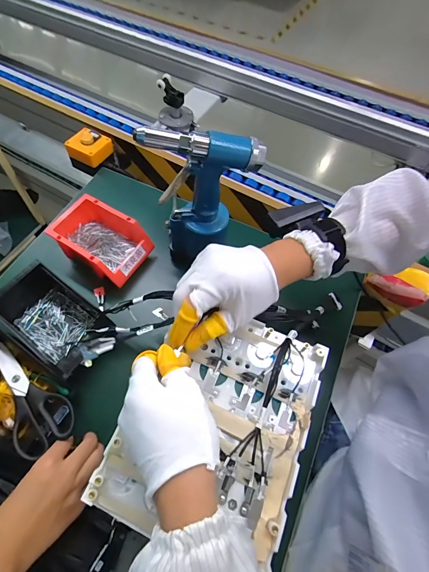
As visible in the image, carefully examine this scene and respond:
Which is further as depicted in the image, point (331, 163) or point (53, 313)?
point (331, 163)

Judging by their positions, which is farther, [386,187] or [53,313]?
[53,313]

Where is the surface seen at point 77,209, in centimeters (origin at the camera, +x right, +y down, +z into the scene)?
(-26.5, -14.9, 57.4)

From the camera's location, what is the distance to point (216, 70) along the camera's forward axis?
101.4 cm

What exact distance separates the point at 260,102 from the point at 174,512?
1117 millimetres

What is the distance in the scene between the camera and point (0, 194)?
1.446 meters

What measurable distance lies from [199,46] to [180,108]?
278 mm

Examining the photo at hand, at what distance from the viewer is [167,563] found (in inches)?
7.83

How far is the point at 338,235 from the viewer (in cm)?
36.6

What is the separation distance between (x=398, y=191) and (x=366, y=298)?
30.7 centimetres

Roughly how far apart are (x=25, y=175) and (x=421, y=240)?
1363mm

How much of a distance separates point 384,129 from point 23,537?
1.119 metres

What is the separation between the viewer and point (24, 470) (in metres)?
0.402

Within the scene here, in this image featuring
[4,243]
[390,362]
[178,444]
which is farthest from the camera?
[4,243]

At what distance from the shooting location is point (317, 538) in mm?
408

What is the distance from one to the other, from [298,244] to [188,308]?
0.150 metres

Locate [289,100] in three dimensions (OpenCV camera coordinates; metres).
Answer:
(0.225, -0.574, 0.962)

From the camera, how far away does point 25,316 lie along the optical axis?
1.669 ft

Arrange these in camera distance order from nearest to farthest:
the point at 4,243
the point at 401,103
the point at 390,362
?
the point at 390,362 → the point at 401,103 → the point at 4,243

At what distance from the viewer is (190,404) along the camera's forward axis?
0.261 meters

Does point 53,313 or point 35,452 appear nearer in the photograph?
point 35,452

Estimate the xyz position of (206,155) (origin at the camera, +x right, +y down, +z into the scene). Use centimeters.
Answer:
(-1.2, -16.5, 38.5)

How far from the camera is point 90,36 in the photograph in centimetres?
119.3
